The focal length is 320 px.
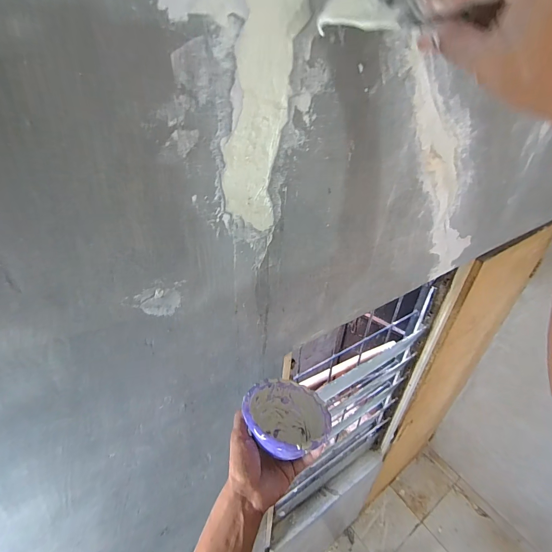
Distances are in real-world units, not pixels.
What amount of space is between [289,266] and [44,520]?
478mm

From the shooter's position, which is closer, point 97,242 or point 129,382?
point 97,242

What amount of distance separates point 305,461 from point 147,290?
316 mm

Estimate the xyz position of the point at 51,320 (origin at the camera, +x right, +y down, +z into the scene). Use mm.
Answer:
(-213, 42, 299)

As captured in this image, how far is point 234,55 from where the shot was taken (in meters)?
0.275

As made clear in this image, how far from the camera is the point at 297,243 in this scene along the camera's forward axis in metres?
0.445

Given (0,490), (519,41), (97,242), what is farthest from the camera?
(0,490)

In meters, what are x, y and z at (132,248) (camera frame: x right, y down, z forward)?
(-0.141, -0.027, 0.311)

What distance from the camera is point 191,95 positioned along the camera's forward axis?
27.4 cm

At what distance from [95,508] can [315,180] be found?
58.2cm

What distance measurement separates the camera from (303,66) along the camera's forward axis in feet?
1.034

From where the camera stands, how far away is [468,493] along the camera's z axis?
2113mm

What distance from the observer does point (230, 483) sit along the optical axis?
1.317 ft

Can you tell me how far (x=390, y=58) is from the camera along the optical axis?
37.1 cm

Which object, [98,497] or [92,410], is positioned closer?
[92,410]

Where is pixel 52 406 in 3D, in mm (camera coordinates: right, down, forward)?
(-245, 142, 345)

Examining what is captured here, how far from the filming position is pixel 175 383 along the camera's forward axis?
44.4 cm

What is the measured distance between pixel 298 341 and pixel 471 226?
20.96 inches

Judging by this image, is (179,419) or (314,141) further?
(179,419)

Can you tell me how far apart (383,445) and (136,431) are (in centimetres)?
142.1

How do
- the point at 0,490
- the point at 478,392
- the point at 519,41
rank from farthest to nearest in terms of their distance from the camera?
the point at 478,392 → the point at 0,490 → the point at 519,41

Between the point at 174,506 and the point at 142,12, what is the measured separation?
29.21 inches

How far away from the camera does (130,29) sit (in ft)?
0.751
